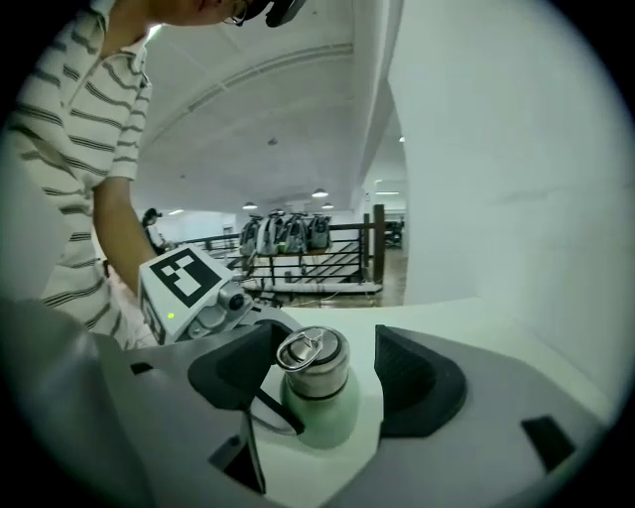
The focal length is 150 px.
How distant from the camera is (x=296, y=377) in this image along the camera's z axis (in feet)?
0.260

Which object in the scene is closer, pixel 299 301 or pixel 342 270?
pixel 299 301

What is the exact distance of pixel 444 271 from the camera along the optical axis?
1.701 feet

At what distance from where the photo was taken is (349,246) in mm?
2307

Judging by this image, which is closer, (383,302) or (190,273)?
(190,273)

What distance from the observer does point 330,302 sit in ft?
6.543

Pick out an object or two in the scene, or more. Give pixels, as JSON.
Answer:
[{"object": "white table", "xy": [476, 320]}]

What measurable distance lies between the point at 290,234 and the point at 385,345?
1.509 m

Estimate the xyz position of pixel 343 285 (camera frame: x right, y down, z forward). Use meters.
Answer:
(0.378, 0.476, 2.175)

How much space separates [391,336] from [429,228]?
0.775 meters

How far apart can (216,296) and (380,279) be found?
2359mm

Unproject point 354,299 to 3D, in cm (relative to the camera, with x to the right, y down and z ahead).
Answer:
(51.7, 65.3, 204.3)

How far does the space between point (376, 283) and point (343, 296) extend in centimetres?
56.1

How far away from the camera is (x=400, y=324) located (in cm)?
30.3

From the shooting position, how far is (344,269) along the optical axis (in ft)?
7.855

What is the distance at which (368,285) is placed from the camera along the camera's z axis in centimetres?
219.3

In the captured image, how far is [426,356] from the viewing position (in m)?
0.043

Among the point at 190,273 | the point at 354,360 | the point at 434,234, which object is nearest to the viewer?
the point at 190,273
